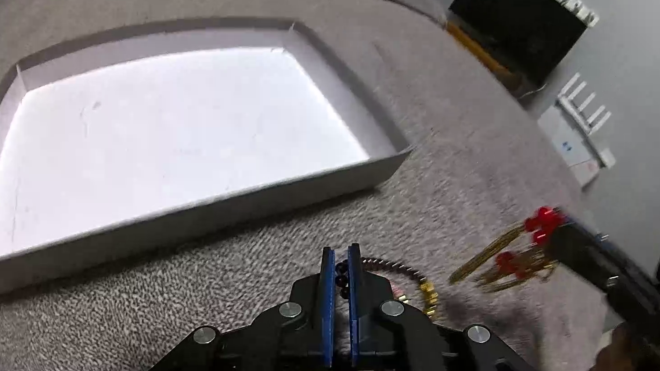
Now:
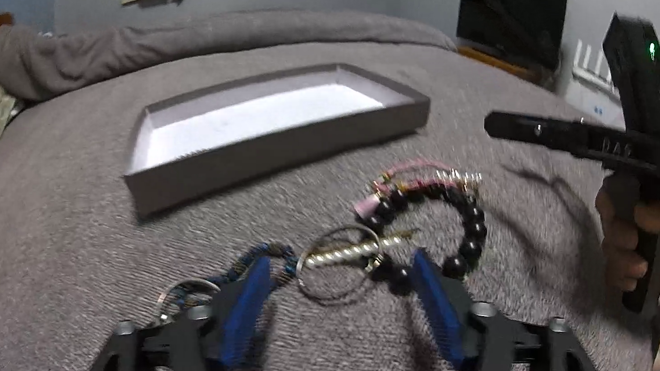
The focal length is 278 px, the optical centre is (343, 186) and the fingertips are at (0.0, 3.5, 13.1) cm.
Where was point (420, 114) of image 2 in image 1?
[389, 168]
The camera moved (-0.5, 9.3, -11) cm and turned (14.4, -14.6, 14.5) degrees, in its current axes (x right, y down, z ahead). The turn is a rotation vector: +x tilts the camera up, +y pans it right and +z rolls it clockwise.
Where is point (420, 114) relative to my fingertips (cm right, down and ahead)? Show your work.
In image 1: (389, 168)
Lens distortion: small
Corrected for the turn = (389, 168) rotated by (-14.4, 14.6, -14.5) degrees = (470, 218)
Parallax in y = 218 − 114 = 104 px
Pixels from centre = 218 − 186 = 32 px
Depth = (focal length × move down − pixels from centre × move ahead) / parallax = (278 × 9.3 − 32 × (-11)) / 104 = (2585.4 − (-352)) / 104 = 2937.4 / 104 = 28.2 cm
Right of the camera ≈ 8.3 cm
Down from the camera ≈ -7.7 cm
Offset = (right, down, depth) − fingertips = (8.3, -7.7, 28.2) − (0.0, 3.5, 13.1) = (8.3, -11.2, 15.1) cm
Between the fingers? no
